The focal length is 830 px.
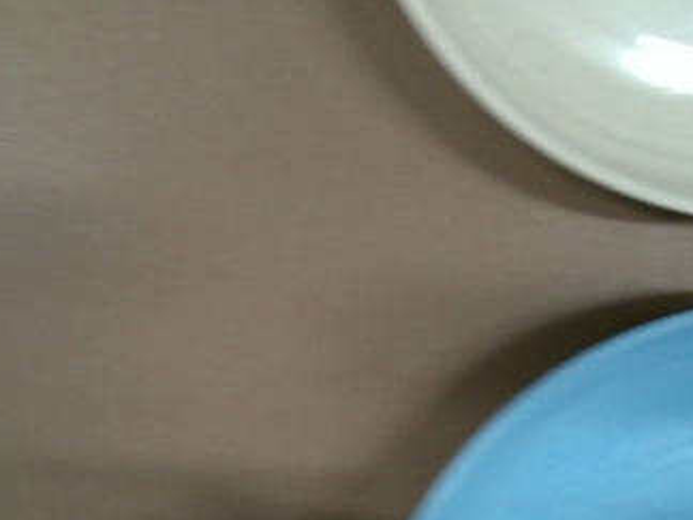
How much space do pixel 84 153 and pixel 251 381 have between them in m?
0.07

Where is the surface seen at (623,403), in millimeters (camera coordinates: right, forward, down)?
(67, 199, 35)

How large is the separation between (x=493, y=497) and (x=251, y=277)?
8.1cm

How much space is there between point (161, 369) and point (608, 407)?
0.11 m

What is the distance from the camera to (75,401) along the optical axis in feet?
0.68

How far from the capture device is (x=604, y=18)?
0.670 ft

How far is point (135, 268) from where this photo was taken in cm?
20.7

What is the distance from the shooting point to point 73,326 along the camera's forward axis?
8.16 inches

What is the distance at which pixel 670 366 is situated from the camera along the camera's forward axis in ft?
0.64

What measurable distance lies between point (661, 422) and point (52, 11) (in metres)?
0.18

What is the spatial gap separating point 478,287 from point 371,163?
0.04m

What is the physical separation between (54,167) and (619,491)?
0.534 feet

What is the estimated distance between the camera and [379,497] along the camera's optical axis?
0.694 feet

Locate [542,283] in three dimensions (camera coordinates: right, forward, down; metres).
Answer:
(0.050, 0.212, 0.006)

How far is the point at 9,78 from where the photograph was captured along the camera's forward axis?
0.672ft

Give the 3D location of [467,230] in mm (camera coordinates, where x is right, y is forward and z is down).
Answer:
(30, 210, -7)

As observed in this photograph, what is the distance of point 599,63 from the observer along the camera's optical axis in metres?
0.20

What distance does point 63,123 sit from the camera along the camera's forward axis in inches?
8.10
